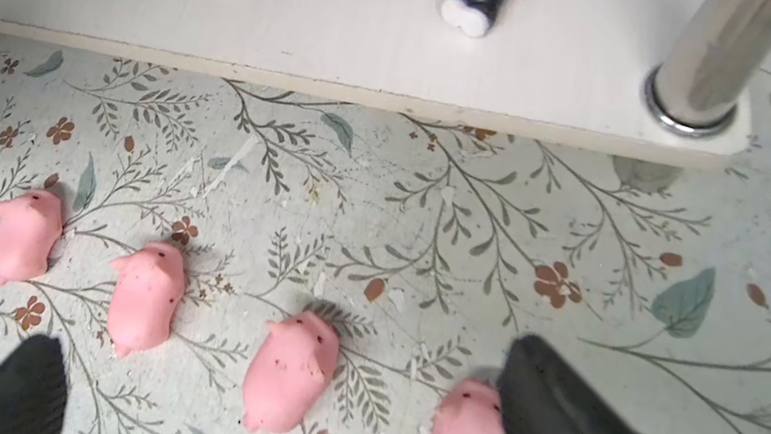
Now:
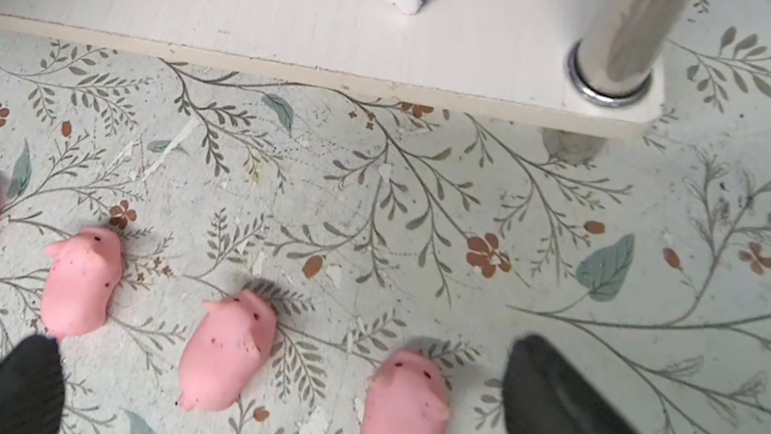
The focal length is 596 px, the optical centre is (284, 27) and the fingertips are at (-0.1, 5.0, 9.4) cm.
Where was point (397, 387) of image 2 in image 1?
[465, 418]
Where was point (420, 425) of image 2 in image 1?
out of view
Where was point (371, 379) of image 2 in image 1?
[437, 409]
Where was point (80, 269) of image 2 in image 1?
[146, 284]
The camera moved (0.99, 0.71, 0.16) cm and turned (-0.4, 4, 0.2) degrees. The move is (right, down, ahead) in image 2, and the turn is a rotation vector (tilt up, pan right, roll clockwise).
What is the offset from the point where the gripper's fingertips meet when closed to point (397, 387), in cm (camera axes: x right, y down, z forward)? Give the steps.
Same point in image 1: (465, 418)
Lens distortion: small
With the camera's turn undone = (465, 418) rotated by (0.4, -4, -0.2) degrees = (421, 404)
Shift in x = 421 − 397 = 24 px
Pixels from centre = 421 − 284 = 137 px
Depth = (focal length × move right − pixels from centre × move ahead) / shift = (596 × 0.99 − 137 × 0.16) / 24 = (590.04 − 21.92) / 24 = 568.12 / 24 = 23.7 cm
Right of the camera ≈ 4.5 cm
Down from the camera ≈ 13.4 cm
From the fingertips = (right, down, depth) − fingertips = (4.5, 13.4, 23.7) − (-0.1, 5.0, 9.4) = (4.6, 8.4, 14.3) cm
Between the fingers? no
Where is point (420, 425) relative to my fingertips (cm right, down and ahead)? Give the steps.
Same point in image 1: out of view, so can't triangulate
Depth ≈ 22.2 cm
Right of the camera ≈ 5.1 cm
Down from the camera ≈ 13.9 cm
From the fingertips = (right, down, depth) − fingertips = (5.1, 13.9, 22.2) − (-0.1, 5.0, 9.4) = (5.2, 8.9, 12.8) cm
Between the fingers? no
